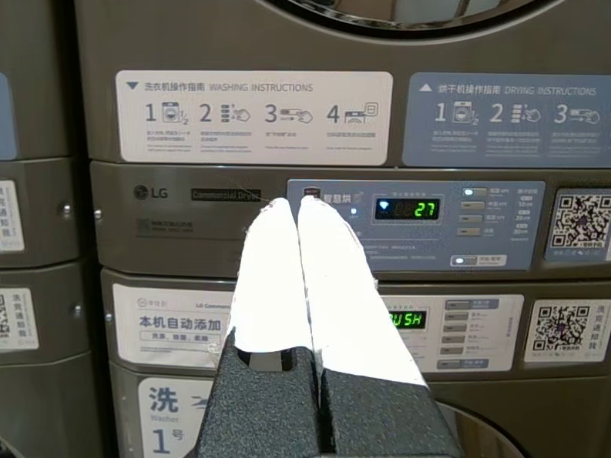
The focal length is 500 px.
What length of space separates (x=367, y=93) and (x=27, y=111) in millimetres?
367

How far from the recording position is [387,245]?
56.3 cm

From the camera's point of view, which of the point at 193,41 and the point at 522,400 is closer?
the point at 193,41

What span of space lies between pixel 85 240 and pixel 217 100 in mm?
256

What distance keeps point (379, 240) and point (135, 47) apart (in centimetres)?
32.5

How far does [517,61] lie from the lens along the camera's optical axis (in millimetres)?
520

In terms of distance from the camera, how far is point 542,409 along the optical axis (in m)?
0.670

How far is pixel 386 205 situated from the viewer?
0.549 m

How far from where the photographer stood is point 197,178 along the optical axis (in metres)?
0.532

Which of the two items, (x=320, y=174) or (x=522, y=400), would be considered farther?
(x=522, y=400)

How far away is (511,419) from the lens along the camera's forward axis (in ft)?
2.180

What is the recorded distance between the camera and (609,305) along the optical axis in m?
0.640

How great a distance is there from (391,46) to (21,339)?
1.803ft

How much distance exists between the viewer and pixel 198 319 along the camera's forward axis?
0.584 metres

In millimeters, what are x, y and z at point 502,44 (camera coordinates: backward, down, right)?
(-514, -182, 192)

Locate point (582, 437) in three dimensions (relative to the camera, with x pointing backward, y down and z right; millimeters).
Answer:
(-703, 279, 368)

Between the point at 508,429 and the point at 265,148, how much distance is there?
47.9 centimetres

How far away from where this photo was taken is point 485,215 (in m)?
0.565

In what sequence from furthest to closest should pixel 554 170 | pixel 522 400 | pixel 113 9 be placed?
pixel 522 400 → pixel 554 170 → pixel 113 9

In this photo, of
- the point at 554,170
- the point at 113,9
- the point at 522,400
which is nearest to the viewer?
the point at 113,9

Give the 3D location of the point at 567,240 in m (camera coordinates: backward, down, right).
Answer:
(-0.596, 0.013, 0.293)

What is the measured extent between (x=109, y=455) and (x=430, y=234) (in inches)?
21.67
